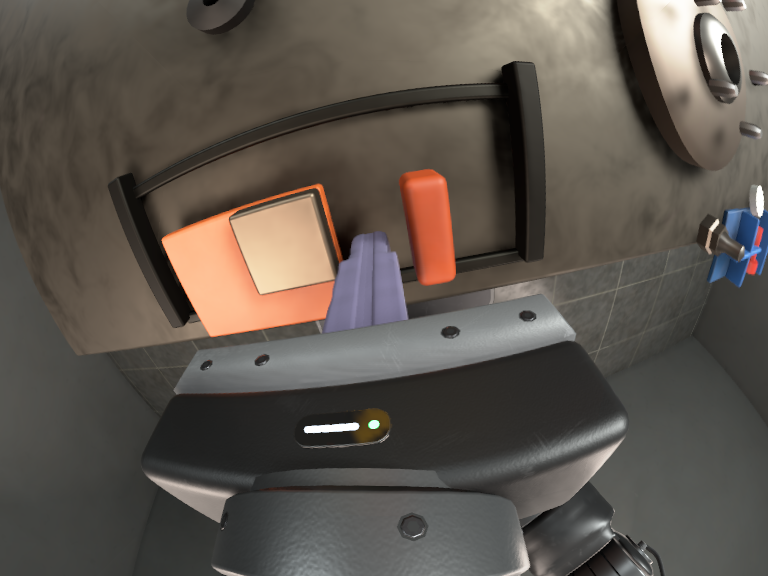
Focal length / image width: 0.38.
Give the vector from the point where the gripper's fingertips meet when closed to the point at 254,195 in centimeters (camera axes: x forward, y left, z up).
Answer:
(0.9, 8.9, 4.5)

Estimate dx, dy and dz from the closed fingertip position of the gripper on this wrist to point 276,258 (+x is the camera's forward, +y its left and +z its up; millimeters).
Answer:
(-9, 61, -5)

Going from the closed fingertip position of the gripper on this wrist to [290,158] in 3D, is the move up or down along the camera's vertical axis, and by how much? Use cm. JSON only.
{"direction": "up", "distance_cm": 6.6}

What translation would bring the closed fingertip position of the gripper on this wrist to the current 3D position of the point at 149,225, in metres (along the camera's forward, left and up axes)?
(0.008, 0.198, 0.031)

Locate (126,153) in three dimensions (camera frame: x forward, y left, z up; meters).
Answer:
(0.160, 0.221, 0.116)

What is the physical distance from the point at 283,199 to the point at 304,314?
0.311 feet

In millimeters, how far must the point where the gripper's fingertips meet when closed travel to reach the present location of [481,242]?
93

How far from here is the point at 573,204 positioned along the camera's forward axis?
0.668 ft

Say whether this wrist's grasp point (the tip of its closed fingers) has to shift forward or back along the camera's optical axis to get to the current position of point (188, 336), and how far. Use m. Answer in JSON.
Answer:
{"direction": "forward", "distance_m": 0.075}

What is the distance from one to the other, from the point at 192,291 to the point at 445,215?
204 mm

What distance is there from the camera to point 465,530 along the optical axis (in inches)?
1.13

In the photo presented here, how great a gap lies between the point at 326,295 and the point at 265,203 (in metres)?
0.08

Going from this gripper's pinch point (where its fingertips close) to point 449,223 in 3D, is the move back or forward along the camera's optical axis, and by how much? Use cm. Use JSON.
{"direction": "back", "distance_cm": 4.3}

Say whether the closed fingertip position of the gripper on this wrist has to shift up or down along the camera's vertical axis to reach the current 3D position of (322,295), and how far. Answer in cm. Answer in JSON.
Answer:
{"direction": "down", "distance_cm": 3.0}

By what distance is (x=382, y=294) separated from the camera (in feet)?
0.36

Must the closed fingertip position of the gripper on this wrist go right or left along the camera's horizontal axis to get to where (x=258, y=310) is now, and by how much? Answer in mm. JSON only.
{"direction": "left", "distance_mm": 93}

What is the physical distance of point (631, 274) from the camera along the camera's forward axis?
3.810 ft

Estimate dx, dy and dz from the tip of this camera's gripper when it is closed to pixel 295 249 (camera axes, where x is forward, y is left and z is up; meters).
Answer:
(-0.011, 0.048, 0.000)

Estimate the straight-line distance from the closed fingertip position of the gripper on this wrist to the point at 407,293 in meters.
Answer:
0.07

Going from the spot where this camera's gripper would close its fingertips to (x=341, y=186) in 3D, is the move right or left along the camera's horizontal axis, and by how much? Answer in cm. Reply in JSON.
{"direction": "left", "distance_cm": 2.3}
